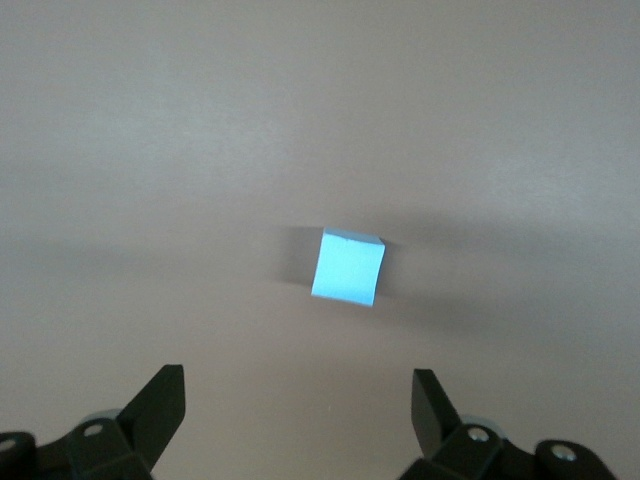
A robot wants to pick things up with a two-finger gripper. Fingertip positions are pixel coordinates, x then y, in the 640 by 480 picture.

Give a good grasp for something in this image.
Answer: [[307, 256], [384, 270]]

